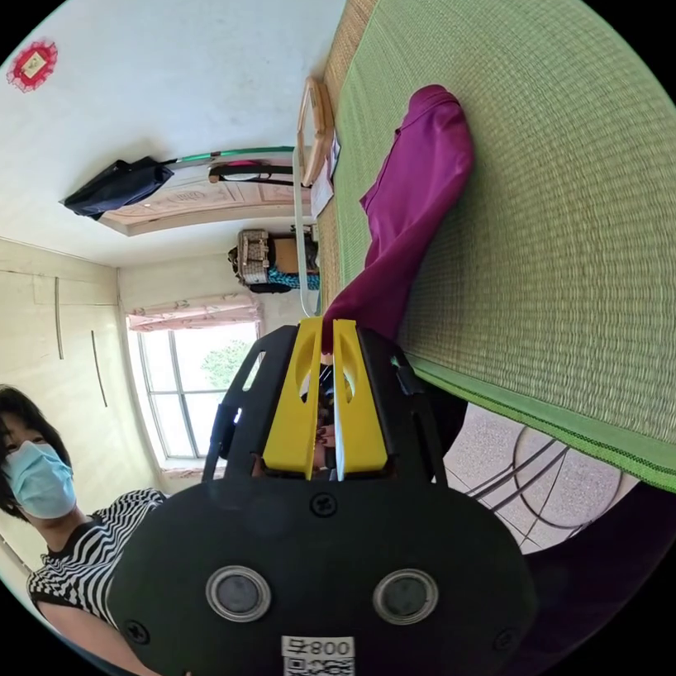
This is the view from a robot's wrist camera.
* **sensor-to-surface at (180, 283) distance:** 2.55 metres
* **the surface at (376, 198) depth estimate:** 0.33 metres
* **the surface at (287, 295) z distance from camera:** 2.85 metres
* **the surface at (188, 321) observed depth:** 2.61 metres
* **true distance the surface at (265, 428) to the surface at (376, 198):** 0.38 metres
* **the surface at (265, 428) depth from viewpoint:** 0.07 metres
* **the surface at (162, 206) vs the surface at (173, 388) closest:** the surface at (162, 206)
